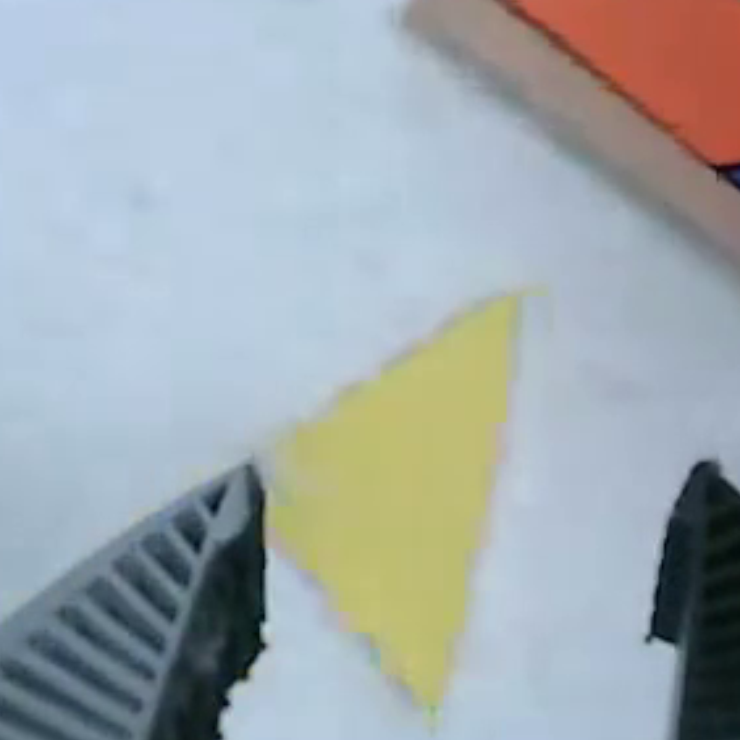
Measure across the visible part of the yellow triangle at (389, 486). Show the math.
True size ≈ 4.8 cm
Endpoints: (269, 461), (487, 508)
Size in the image = sqrt((487 - 269)^2 + (508 - 461)^2) = 223 px
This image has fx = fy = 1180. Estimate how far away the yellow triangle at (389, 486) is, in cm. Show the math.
Distance from the camera = focal length * true size / size in the image = 1180 * 4.8 / 223 = 25.4 cm
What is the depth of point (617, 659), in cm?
26.1
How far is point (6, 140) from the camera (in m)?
0.238
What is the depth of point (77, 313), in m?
0.249
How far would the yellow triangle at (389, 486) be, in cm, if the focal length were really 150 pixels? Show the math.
Distance from the camera = focal length * true size / size in the image = 150 * 4.8 / 223 = 3.2 cm
